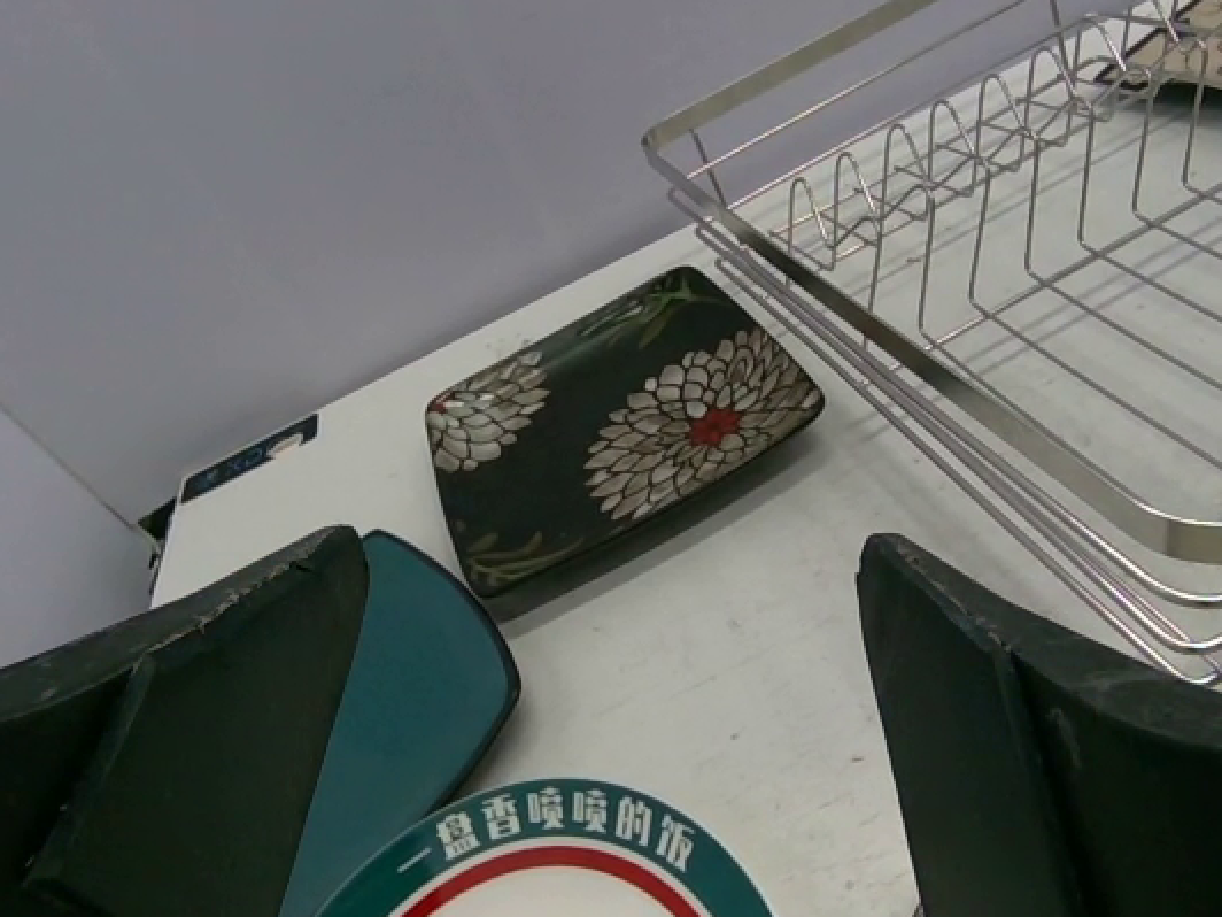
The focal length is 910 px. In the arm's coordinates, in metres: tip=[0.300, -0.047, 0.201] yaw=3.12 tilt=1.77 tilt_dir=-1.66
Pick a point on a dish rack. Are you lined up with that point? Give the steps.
Dish rack: at (1094, 267)
Going straight down, the gripper lands: below the image
Gap right in the image ≈ 0.181 m
Gap up in the image ≈ 0.313 m
Image right, in the arm's axes = (cos(yaw), sin(yaw)) = (cos(3.12), sin(3.12)) = (-1.000, 0.022)
Image up, in the arm's axes = (-sin(yaw), cos(yaw)) = (-0.022, -1.000)
Move = gap right · image right + gap up · image up = 0.181 · (-1.000, 0.022) + 0.313 · (-0.022, -1.000) = (-0.188, -0.309) m
Goal = tip + move = (0.300, -0.047) + (-0.188, -0.309) = (0.112, -0.356) m
Distance to move = √((-0.188)² + (-0.309)²) = 0.362 m
Lined up (within 0.02 m)? 0.362 ≥ 0.02, so no
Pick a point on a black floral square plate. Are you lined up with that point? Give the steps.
Black floral square plate: at (577, 440)
Going straight down, the gripper lands: below the image
Gap right in the image ≈ -0.102 m
Gap up in the image ≈ 0.288 m
Image right, in the arm's axes = (cos(yaw), sin(yaw)) = (cos(3.12), sin(3.12)) = (-1.000, 0.022)
Image up, in the arm's axes = (-sin(yaw), cos(yaw)) = (-0.022, -1.000)
Move = gap right · image right + gap up · image up = -0.102 · (-1.000, 0.022) + 0.288 · (-0.022, -1.000) = (0.096, -0.290) m
Goal = tip + move = (0.300, -0.047) + (0.096, -0.290) = (0.396, -0.337) m
Distance to move = √(0.096² + (-0.290)²) = 0.305 m
Lined up (within 0.02 m)? 0.305 ≥ 0.02, so no
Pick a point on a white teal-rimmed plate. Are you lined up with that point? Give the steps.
White teal-rimmed plate: at (552, 883)
Going straight down, the gripper lands: below the image
Gap right in the image ≈ -0.098 m
Gap up in the image ≈ 0.044 m
Image right, in the arm's axes = (cos(yaw), sin(yaw)) = (cos(3.12), sin(3.12)) = (-1.000, 0.022)
Image up, in the arm's axes = (-sin(yaw), cos(yaw)) = (-0.022, -1.000)
Move = gap right · image right + gap up · image up = -0.098 · (-1.000, 0.022) + 0.044 · (-0.022, -1.000) = (0.097, -0.046) m
Goal = tip + move = (0.300, -0.047) + (0.097, -0.046) = (0.397, -0.093) m
Distance to move = √(0.097² + (-0.046)²) = 0.107 m
Lined up (within 0.02 m)? 0.107 ≥ 0.02, so no
